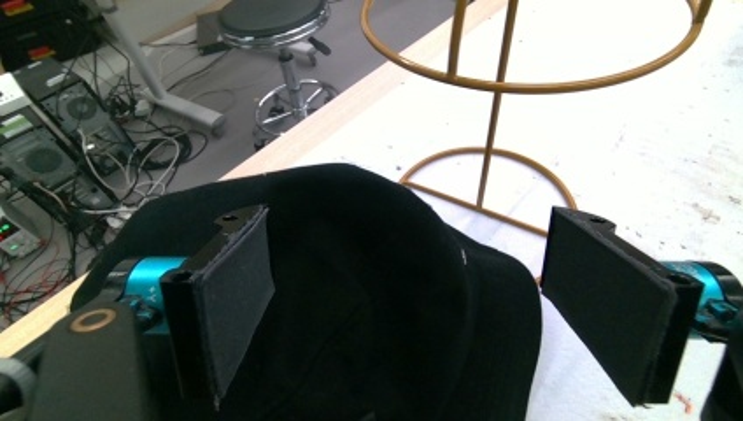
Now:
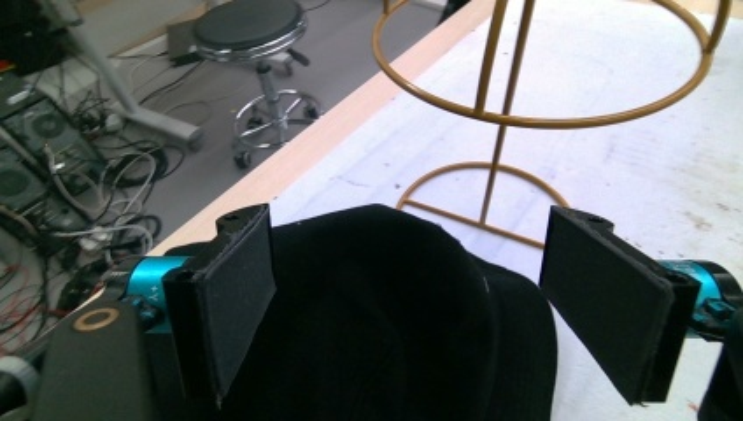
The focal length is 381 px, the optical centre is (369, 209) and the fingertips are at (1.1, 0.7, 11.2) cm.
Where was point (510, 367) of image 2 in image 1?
[487, 342]
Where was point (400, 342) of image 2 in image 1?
[367, 303]
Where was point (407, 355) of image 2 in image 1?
[374, 316]
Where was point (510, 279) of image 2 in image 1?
[497, 258]
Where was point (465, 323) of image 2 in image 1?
[435, 290]
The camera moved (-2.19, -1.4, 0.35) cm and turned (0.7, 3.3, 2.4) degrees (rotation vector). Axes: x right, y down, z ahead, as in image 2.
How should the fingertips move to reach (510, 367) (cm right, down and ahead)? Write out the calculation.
In image 1: (487, 342)
Lens distortion: small
Corrected for the turn = (487, 342) rotated by (-0.7, -3.3, -2.4) degrees = (469, 340)
Disparity in x = 469 − 510 = -41 px
Pixels from centre = 469 − 369 = 100 px
Depth = (focal length × move right − pixels from centre × move ahead) ÷ disparity = (381 × (-2.19) − 100 × 0.35) ÷ (-41) = (-834.39 − 35) ÷ (-41) = -869.39 ÷ (-41) = 21.2 cm
Right of the camera = (x − centre x) × depth ÷ focal length = (510 − 369) × 21.2 ÷ 381 = 7.8 cm
Down from the camera = (y − centre y) × depth ÷ focal length = (367 − 209) × 21.2 ÷ 381 = 8.8 cm
From the fingertips = (right, down, depth) − fingertips = (7.8, 8.8, 21.2) − (1.1, 0.7, 11.2) = (6.7, 8.1, 10.0) cm
Between the fingers? no
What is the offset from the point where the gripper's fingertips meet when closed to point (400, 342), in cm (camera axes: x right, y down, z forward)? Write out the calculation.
In image 1: (367, 303)
Lens distortion: small
Corrected for the turn = (367, 303) rotated by (-0.7, -3.3, -2.4) degrees = (349, 309)
Disparity in x = 349 − 400 = -51 px
Pixels from centre = 349 − 369 = -20 px
Depth = (focal length × move right − pixels from centre × move ahead) ÷ disparity = (381 × (-2.19) − (-20) × 0.35) ÷ (-51) = (-834.39 − (-7)) ÷ (-51) = -827.39 ÷ (-51) = 16.2 cm
Right of the camera = (x − centre x) × depth ÷ focal length = (400 − 369) × 16.2 ÷ 381 = 1.3 cm
Down from the camera = (y − centre y) × depth ÷ focal length = (342 − 209) × 16.2 ÷ 381 = 5.7 cm
From the fingertips = (right, down, depth) − fingertips = (1.3, 5.7, 16.2) − (1.1, 0.7, 11.2) = (0.2, 5.0, 5.0) cm
Between the fingers? no
